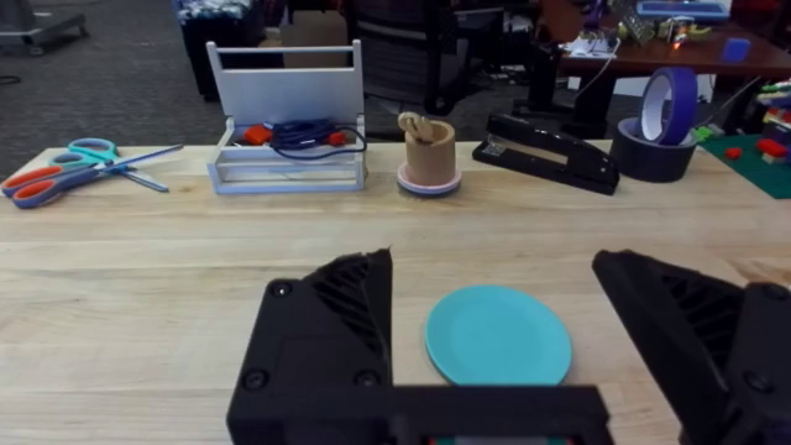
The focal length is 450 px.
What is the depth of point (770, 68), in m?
1.260
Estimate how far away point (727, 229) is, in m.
0.487
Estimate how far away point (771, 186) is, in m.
0.551
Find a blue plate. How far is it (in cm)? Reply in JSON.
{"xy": [498, 341], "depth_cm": 36.4}
